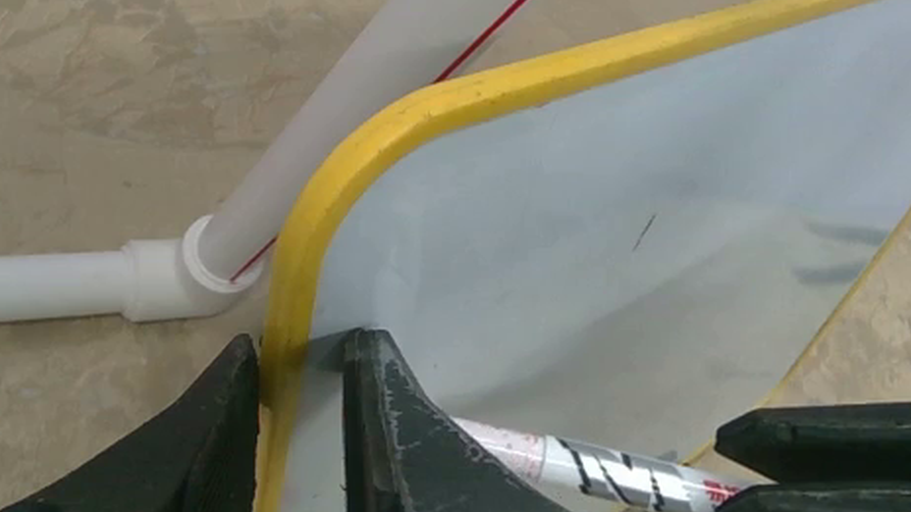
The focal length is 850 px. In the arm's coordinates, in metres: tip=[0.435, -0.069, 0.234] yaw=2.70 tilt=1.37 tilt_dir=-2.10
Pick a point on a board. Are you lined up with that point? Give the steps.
Board: at (615, 201)
Where the gripper would land if lowered straight down: (315, 345)
Gap right in the image ≈ 0.063 m
Gap up in the image ≈ 0.039 m
Image right, in the arm's axes = (cos(yaw), sin(yaw)) = (cos(2.70), sin(2.70)) = (-0.904, 0.427)
Image up, in the arm's axes = (-sin(yaw), cos(yaw)) = (-0.427, -0.904)
Move = gap right × image right + gap up × image up = 0.063 × (-0.904, 0.427) + 0.039 × (-0.427, -0.904) = (-0.074, -0.008) m
New position = tip + move = (0.435, -0.069) + (-0.074, -0.008) = (0.361, -0.077) m
Length of the move = √((-0.074)² + (-0.008)²) = 0.074 m
Lined up (within 0.02 m)? 0.074 ≥ 0.02, so no
